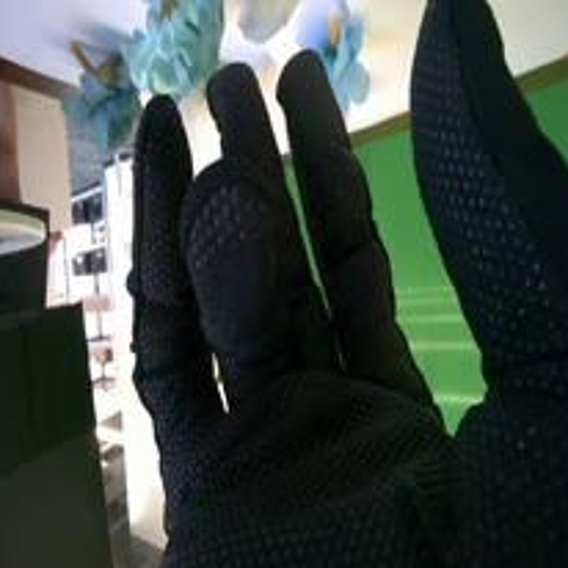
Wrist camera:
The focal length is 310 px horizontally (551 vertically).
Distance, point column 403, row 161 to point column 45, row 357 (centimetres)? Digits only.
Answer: 80.9
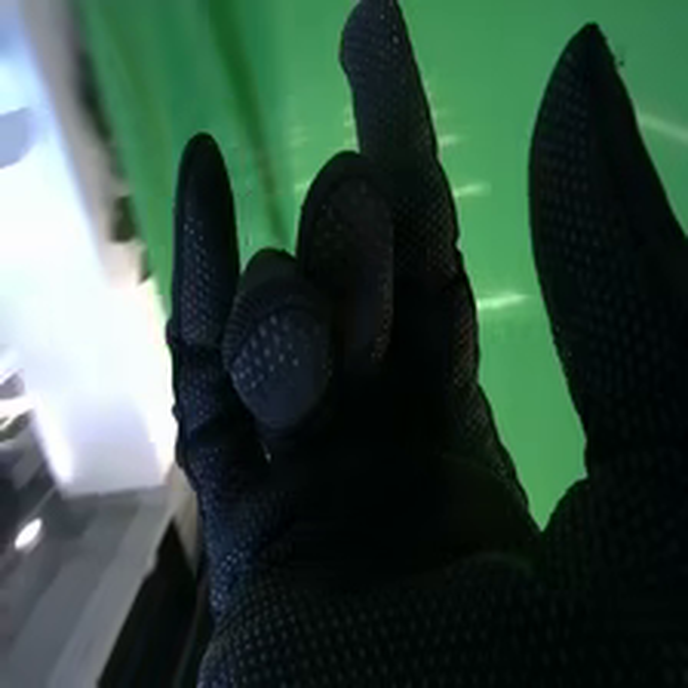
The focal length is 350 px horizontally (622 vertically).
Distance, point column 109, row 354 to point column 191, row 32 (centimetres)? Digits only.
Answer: 293.7
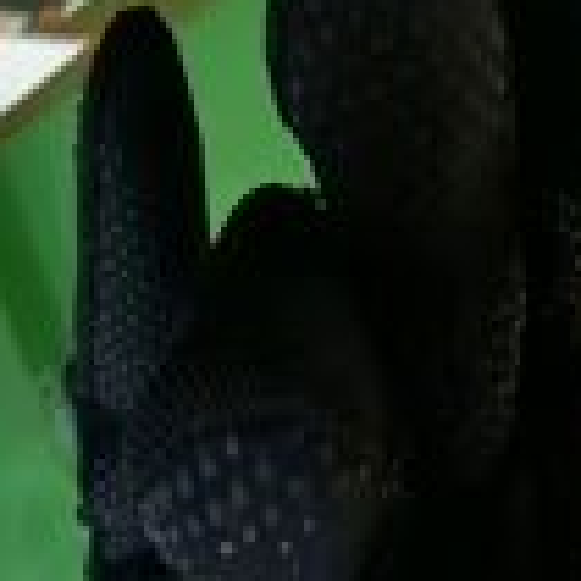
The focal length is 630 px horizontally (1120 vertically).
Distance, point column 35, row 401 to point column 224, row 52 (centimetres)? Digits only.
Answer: 39.2
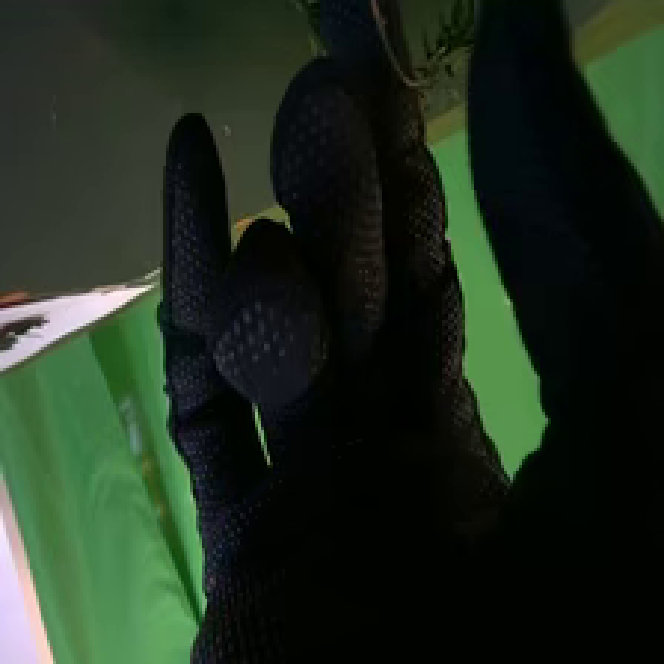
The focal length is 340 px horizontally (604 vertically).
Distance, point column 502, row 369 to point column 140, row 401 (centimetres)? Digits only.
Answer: 93.6
